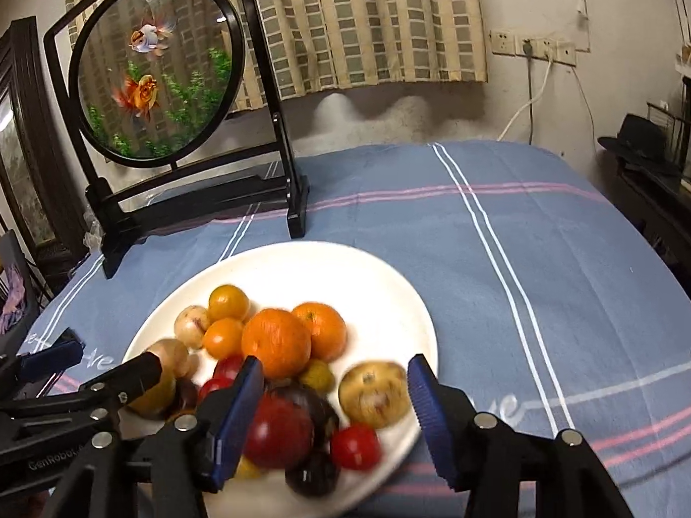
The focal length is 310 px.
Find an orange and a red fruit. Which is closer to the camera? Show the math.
Orange: at (275, 337), depth ≈ 17.4 cm
Red fruit: at (281, 433), depth ≈ 13.0 cm
Comparison: 13.0 < 17.4
Closer to the camera: red fruit
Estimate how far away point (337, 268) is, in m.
0.277
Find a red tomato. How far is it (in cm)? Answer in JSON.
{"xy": [354, 446], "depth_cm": 14.3}
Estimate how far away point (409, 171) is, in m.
0.426
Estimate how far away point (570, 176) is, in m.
0.357
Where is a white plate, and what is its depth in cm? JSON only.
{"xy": [387, 319], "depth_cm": 23.2}
